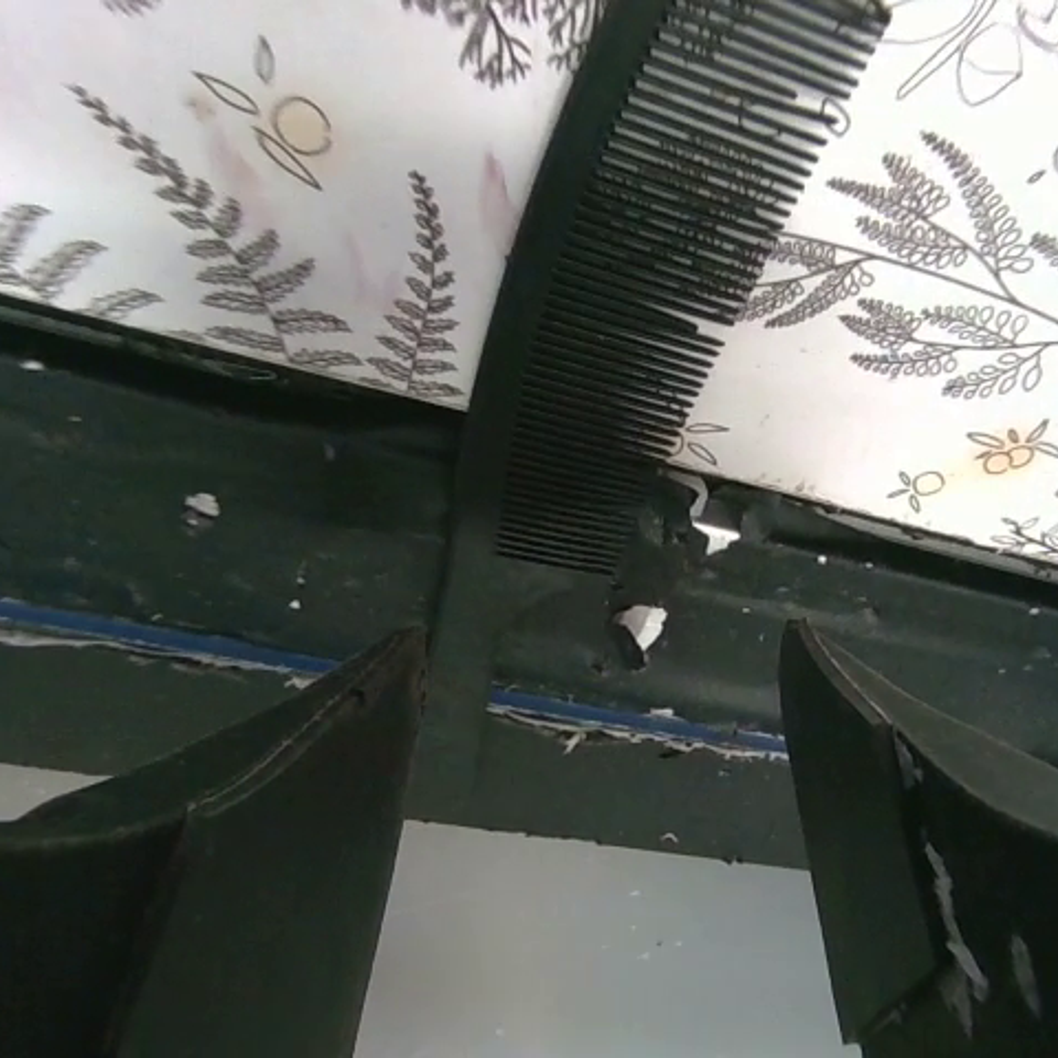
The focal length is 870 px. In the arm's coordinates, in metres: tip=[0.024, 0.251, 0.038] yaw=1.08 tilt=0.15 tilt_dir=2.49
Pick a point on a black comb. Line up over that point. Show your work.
Black comb: pixel (702, 104)
Going straight down, the gripper lands at: (601, 540)
Error right in the picture ≈ 0.014 m
Error up in the picture ≈ 0.080 m
Picture right, in the arm's axes = (cos(yaw), sin(yaw)) = (cos(1.08), sin(1.08)) = (0.471, 0.882)
Picture up, in the arm's axes = (-sin(yaw), cos(yaw)) = (-0.882, 0.471)
Move = error right * picture right + error up * picture up = 0.014 * (0.471, 0.882) + 0.080 * (-0.882, 0.471) = (-0.064, 0.050) m
Goal = tip + move = (0.024, 0.251) + (-0.064, 0.050) = (-0.040, 0.301) m
Length of the move = sqrt((-0.064)^2 + 0.050^2) = 0.081 m
Already lined up (within 0.02 m)? 0.081 >= 0.02, so no
